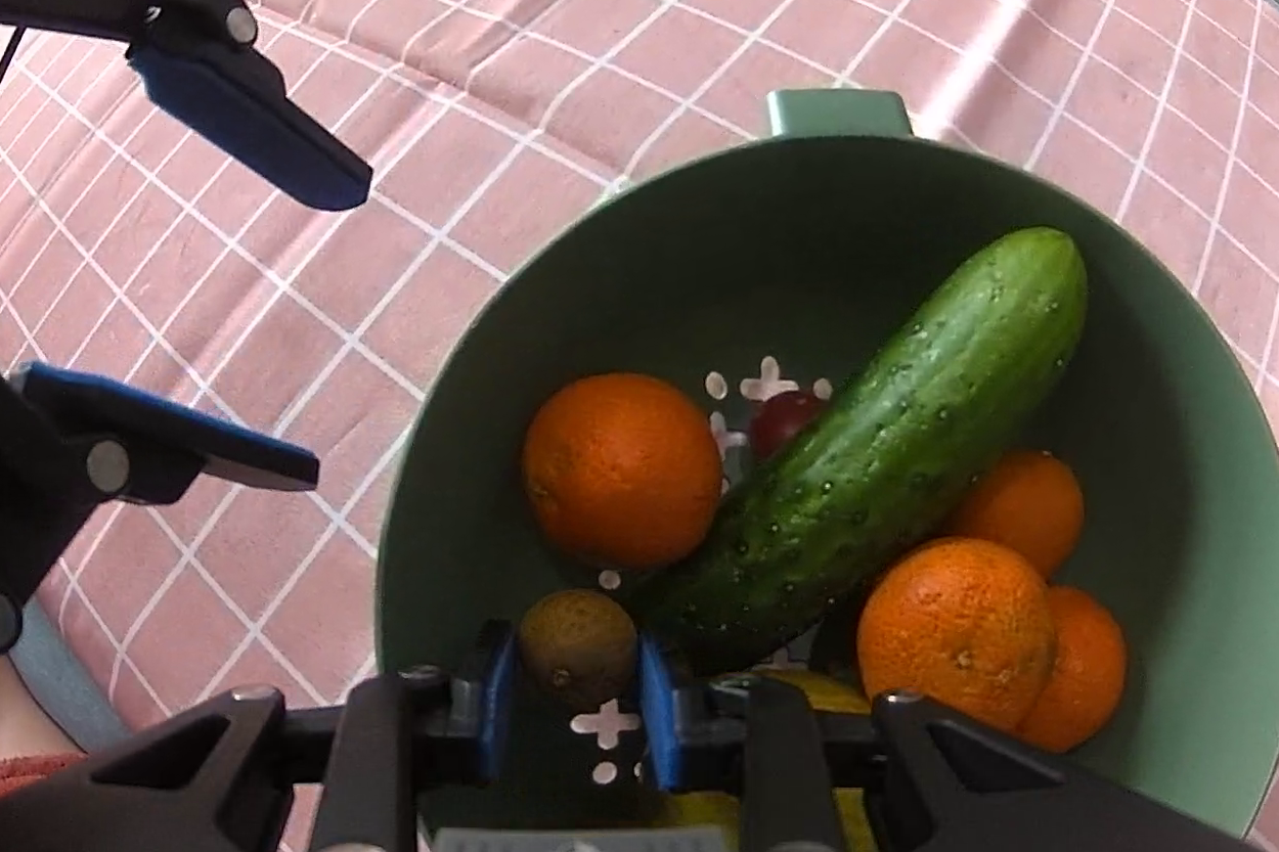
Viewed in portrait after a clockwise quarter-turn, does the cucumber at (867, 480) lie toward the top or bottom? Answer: bottom
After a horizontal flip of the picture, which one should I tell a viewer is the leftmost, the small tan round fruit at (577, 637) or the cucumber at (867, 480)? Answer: the cucumber
